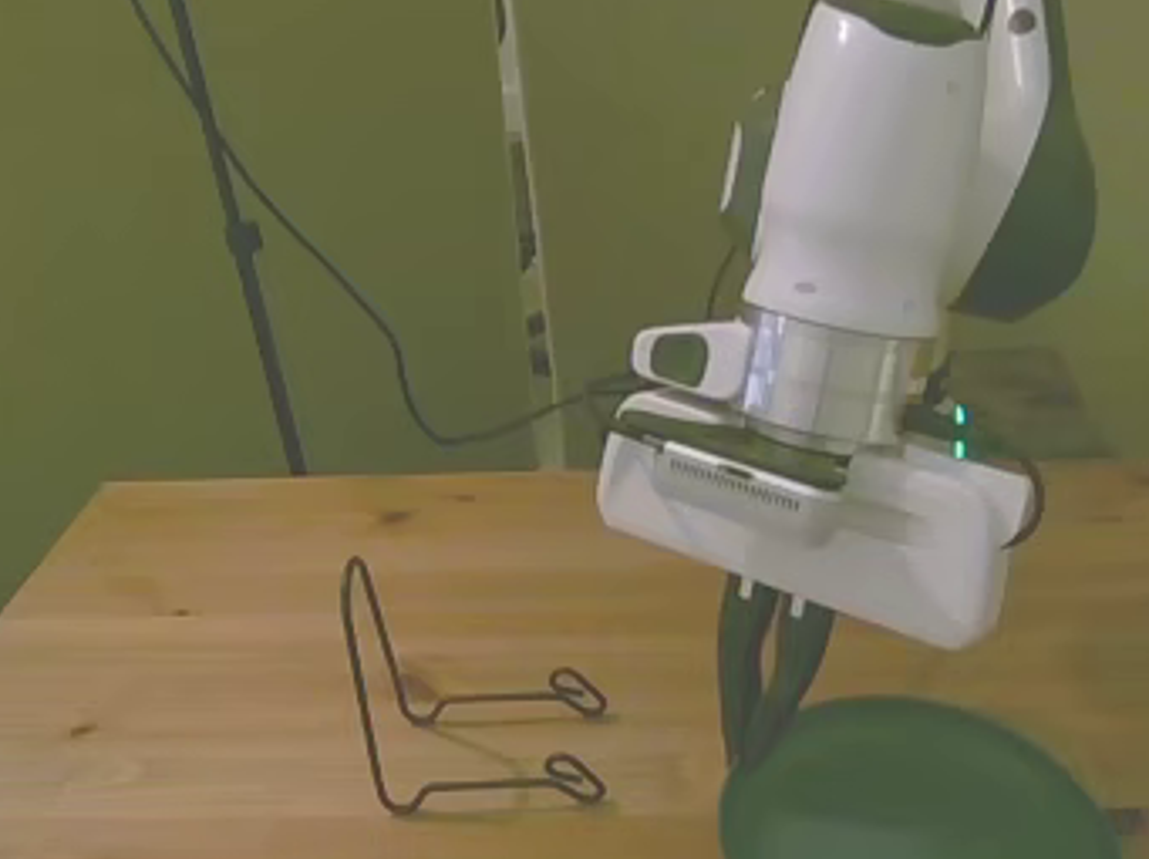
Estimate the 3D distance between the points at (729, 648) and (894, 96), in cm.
25.8
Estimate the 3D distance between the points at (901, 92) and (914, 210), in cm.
4.5
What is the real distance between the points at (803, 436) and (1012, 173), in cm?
16.5
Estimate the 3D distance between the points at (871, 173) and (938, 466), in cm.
12.3
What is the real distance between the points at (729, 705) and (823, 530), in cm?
10.6
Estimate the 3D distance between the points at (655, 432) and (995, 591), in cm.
17.3
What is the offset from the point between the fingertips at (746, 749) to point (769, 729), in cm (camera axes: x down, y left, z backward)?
-1.2, -1.1, 1.5
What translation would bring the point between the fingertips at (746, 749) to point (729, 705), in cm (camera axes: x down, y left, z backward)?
-2.3, 0.9, 1.3
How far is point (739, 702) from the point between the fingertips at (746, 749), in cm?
3.0
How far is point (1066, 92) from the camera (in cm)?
63.5
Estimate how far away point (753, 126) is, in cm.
57.9
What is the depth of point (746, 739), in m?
0.630
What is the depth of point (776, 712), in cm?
62.4
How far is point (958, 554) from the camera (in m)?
0.549
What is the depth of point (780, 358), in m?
0.546
